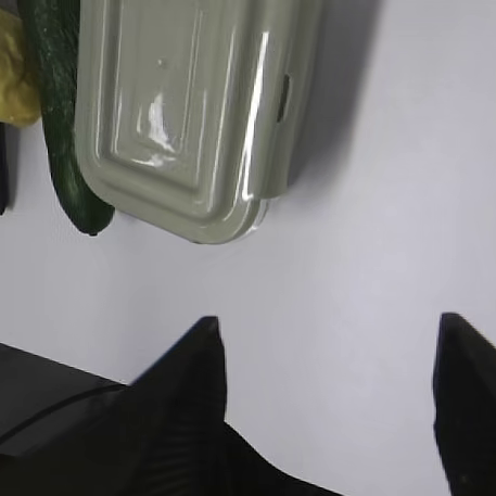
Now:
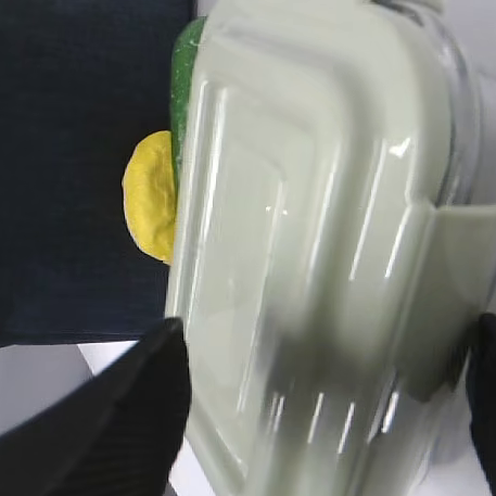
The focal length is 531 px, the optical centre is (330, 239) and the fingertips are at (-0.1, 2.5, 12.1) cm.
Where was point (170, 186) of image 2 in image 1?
[10, 48]
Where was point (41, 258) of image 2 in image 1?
out of view
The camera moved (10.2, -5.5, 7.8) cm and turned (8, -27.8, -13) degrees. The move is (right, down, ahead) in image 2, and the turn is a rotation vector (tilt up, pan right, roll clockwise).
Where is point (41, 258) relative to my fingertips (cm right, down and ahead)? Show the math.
In image 1: out of view, so can't triangulate
Estimated depth ≈ 27.4 cm
Right of the camera ≈ -14.7 cm
Down from the camera ≈ 1.0 cm
From the fingertips = (right, down, depth) - fingertips = (-14.7, 1.0, 27.4) - (-0.1, 2.5, 12.1) = (-14.6, -1.5, 15.3) cm
Would closing now pinch that exact spot? no
